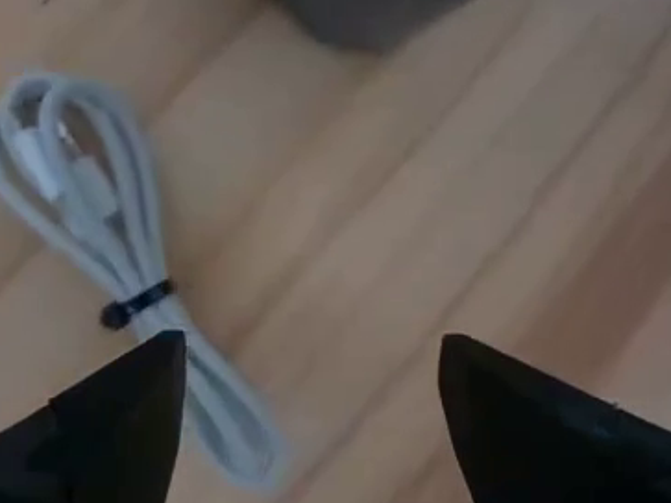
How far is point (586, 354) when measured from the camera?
0.594 ft

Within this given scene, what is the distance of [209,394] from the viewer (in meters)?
0.141

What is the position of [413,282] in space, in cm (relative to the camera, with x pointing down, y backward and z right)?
(0.8, -16.8, 2.1)

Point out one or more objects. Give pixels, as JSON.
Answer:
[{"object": "white cable", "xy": [117, 267]}]

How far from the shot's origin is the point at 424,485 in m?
0.169

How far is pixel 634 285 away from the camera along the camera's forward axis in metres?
0.185

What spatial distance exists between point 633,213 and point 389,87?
82mm

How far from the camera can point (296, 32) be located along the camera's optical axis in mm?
160

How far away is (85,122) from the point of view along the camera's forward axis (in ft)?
0.469

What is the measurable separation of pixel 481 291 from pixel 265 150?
7.2 cm

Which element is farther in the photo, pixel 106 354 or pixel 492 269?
pixel 492 269

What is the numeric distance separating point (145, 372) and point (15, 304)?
0.079m

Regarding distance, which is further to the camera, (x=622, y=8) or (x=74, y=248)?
(x=622, y=8)

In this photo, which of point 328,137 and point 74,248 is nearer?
point 74,248

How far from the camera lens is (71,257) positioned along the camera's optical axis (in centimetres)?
14.3

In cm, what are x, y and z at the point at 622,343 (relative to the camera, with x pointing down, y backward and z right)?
(2.7, -18.4, 8.3)

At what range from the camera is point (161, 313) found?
138mm

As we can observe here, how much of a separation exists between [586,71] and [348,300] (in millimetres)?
96
